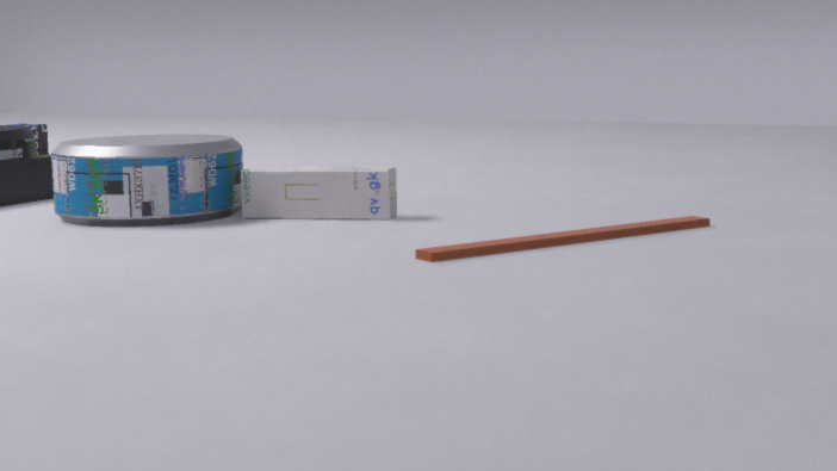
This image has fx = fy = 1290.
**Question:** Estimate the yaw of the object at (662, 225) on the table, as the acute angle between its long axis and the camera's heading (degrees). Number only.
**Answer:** 57

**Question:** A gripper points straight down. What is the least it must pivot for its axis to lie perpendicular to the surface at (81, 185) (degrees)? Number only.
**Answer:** 90

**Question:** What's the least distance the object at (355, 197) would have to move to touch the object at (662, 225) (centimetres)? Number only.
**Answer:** 9

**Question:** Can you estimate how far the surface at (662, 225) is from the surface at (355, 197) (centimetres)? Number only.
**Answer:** 14

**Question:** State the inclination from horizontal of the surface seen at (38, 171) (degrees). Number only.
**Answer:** 90

